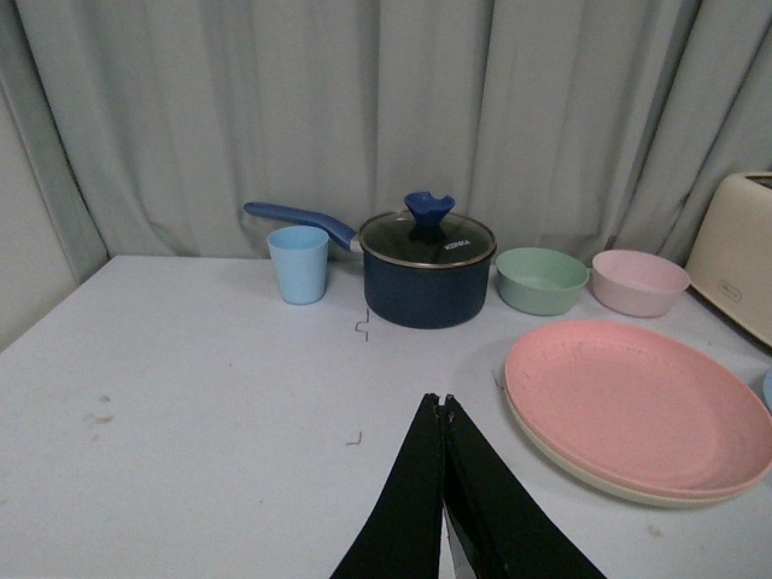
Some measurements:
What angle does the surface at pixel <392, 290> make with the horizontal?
Around 84°.
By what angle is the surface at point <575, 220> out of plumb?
Around 5°.
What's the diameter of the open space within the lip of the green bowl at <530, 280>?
Around 11 cm.
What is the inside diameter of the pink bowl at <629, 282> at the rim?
Around 11 cm.
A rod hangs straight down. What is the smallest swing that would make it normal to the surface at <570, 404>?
Around 2°.
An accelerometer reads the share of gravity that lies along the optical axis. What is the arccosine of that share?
Around 59°.
